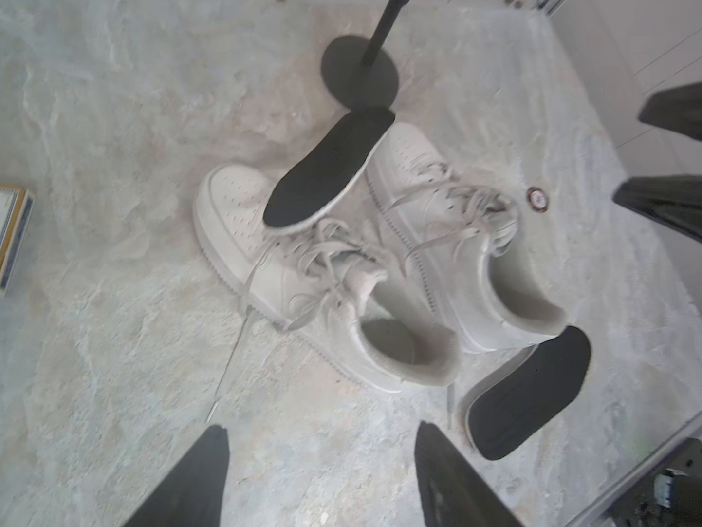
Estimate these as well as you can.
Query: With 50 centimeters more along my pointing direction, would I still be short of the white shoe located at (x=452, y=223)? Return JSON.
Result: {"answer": false}
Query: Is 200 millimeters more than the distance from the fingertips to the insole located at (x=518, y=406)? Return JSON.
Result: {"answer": false}
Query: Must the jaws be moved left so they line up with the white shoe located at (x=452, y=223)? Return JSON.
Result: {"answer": false}
